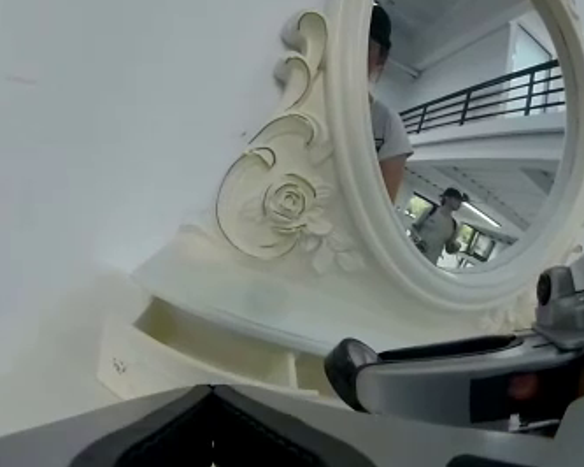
> How far into the scene is the point at (395, 357), counting from the camera? No need to be exact. Say it as you would aloud.
eighteen centimetres
> Along the viewing direction, how far away is the point at (358, 208)? No need to be exact. Say it as you would aloud.
thirty-three centimetres
> How far does the point at (207, 178) lie from the point of view of this shot? No need to be exact. Say it as you would aloud.
thirty-three centimetres
> The point at (284, 151) — depth? No need to be exact. Say it as you would aloud.
thirty-two centimetres
> If I'm looking through this camera, how far away is the point at (321, 118)? No need to be exact. Say it as you would aloud.
thirty-one centimetres
> distance from camera to the point at (372, 174)? No need to be exact. Say it as you would aloud.
thirty-two centimetres
